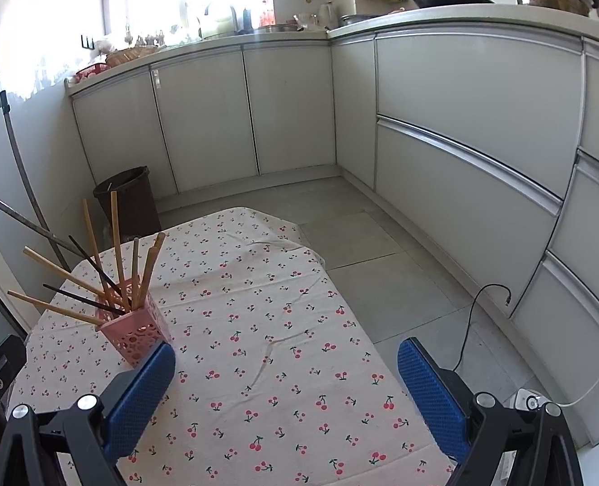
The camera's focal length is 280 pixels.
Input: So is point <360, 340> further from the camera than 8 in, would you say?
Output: Yes
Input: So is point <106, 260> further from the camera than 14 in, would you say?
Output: Yes
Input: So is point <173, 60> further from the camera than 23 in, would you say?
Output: Yes
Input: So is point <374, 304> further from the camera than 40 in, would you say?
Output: No
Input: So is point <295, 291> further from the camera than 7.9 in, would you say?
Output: Yes
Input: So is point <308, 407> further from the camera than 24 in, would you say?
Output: No
